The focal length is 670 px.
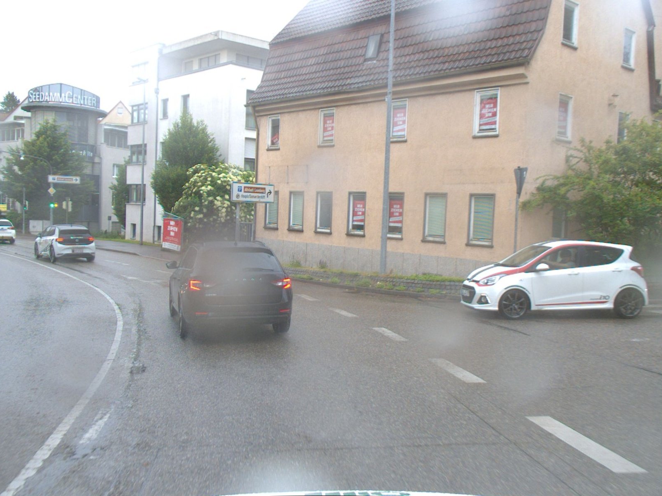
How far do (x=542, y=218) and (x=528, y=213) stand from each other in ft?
2.37

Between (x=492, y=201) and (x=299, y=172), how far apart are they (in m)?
9.12

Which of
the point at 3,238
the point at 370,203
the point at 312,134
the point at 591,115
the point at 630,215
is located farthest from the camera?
the point at 3,238

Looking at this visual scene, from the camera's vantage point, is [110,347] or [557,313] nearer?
[110,347]

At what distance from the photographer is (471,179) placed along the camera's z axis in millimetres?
20695

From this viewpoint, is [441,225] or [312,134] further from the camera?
[312,134]

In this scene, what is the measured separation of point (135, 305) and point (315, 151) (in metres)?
12.4

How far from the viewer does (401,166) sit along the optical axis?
22.8 m

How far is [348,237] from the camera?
2479 cm

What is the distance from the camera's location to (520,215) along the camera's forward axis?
63.7 feet

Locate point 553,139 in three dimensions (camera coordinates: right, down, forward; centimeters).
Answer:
(669, -312, 2016)

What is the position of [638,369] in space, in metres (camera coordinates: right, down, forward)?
(3.78, 1.43, 8.27)

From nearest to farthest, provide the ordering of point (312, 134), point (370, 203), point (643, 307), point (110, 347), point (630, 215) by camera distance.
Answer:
1. point (110, 347)
2. point (643, 307)
3. point (630, 215)
4. point (370, 203)
5. point (312, 134)

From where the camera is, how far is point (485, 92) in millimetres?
20338

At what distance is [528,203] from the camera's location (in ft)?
63.5

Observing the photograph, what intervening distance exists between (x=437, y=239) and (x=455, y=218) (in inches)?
38.7

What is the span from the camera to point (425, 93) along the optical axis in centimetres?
2193

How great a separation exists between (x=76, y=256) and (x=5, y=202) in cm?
5470

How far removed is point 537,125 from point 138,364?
14725 mm

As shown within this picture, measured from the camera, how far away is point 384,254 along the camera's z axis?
19561 mm

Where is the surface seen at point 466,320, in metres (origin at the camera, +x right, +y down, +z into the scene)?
(2.60, 1.32, 12.85)

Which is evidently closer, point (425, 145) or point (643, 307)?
point (643, 307)

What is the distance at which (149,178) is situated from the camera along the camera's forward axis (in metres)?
49.8
